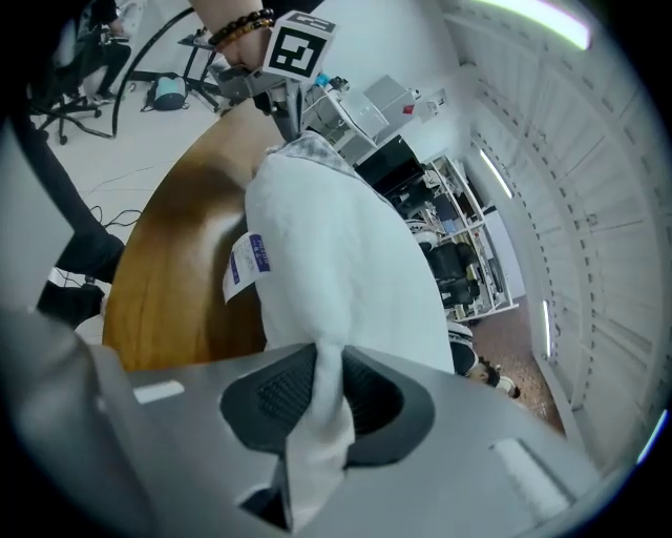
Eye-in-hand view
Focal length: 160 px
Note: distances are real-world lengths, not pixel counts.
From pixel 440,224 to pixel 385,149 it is 1.9 m.
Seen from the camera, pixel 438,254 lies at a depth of 1.5 m.
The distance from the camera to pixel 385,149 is 1.5 m.
